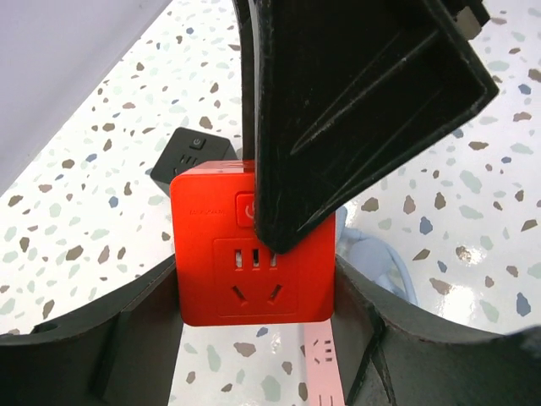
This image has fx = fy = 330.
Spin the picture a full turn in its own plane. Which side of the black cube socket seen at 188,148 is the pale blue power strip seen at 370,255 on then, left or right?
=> right
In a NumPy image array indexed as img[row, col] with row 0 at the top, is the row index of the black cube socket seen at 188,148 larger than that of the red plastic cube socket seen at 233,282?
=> no
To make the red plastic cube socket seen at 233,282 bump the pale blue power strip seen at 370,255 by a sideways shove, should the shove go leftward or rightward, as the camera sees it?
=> rightward
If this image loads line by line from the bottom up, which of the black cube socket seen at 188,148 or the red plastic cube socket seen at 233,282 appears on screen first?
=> the red plastic cube socket
